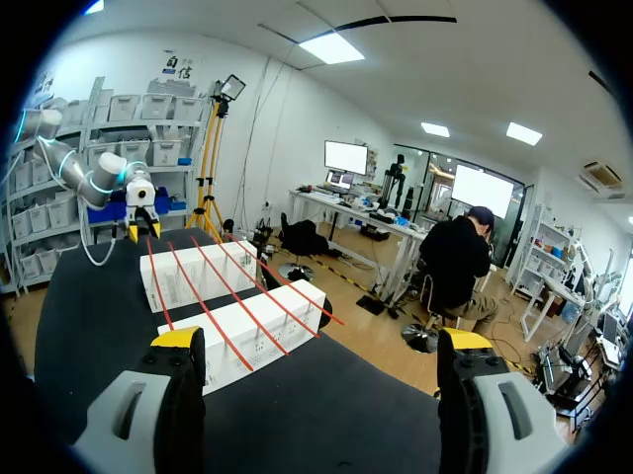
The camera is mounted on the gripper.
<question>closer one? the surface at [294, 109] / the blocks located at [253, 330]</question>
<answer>blocks located at [253, 330]</answer>
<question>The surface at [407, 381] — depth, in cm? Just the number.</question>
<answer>106.0</answer>
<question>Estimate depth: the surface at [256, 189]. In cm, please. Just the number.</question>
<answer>282.0</answer>
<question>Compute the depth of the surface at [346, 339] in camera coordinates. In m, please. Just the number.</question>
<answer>1.410</answer>
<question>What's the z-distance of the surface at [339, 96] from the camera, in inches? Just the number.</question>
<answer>127.6</answer>
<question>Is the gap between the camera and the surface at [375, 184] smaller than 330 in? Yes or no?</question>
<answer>Yes.</answer>
